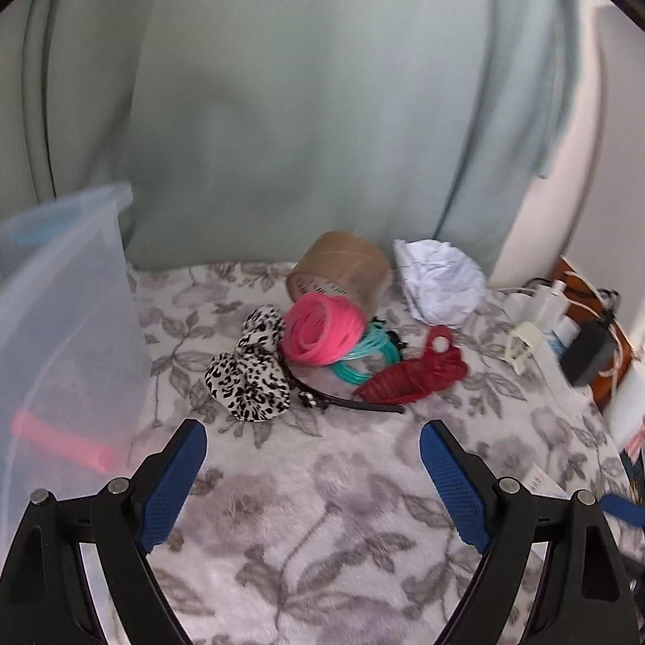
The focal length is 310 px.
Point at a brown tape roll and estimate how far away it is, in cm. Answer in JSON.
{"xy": [343, 271], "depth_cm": 23.7}
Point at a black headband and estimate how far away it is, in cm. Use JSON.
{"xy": [353, 405], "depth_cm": 23.4}
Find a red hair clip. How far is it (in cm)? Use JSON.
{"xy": [417, 372], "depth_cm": 23.5}
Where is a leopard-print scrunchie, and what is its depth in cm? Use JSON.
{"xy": [249, 371], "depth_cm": 21.0}
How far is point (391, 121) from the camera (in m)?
0.236
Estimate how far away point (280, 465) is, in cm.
20.2
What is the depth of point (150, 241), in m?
0.355
